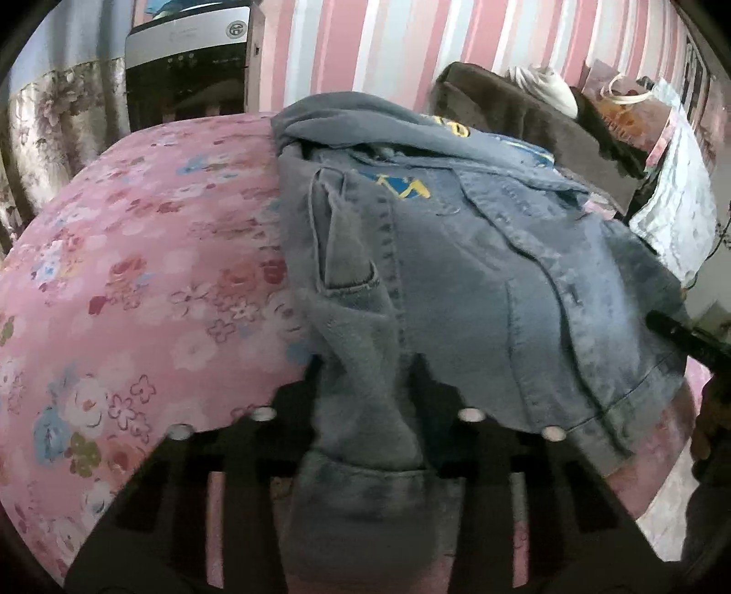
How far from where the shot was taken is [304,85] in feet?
2.539

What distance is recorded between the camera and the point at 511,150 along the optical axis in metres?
0.367

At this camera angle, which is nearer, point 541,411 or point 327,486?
point 327,486

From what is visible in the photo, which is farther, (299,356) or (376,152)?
(376,152)

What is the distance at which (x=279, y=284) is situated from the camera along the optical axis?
0.162 metres

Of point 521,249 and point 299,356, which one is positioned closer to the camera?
point 299,356

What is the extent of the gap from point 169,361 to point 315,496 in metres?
0.096

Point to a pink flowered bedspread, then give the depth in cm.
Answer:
(137, 274), 14.6 cm

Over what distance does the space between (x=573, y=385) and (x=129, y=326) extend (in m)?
0.266

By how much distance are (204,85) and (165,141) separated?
12.87 inches

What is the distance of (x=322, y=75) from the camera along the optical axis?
2.477ft

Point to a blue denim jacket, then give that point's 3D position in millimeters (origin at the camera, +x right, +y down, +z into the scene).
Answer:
[457, 256], at (54, -21, 158)

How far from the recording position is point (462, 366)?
5.31 inches

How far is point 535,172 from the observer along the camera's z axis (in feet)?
1.098

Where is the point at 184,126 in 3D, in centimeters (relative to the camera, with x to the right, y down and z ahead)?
(-34.6, -31.8, 38.6)

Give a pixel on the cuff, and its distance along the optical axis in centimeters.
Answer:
(366, 503), 8.1 centimeters

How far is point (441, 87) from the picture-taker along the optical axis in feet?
2.668

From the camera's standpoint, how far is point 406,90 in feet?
2.751

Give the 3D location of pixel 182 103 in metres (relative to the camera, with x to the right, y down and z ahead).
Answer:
(-0.489, -0.505, 0.504)

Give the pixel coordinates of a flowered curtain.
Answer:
[46,137]

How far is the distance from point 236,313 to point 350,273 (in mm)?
69
